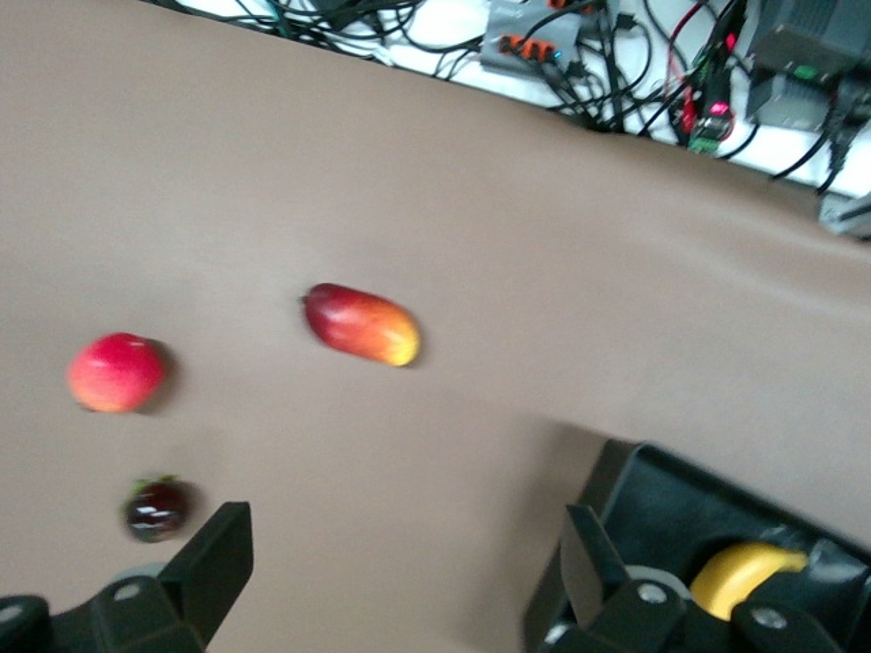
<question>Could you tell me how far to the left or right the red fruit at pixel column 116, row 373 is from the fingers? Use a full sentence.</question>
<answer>The lateral move that lines the hand up with the red fruit at pixel column 116, row 373 is 29.9 cm to the left.</answer>
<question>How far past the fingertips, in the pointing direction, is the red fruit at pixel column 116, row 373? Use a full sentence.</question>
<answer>The approach depth from the fingertips to the red fruit at pixel column 116, row 373 is about 33.5 cm.</answer>
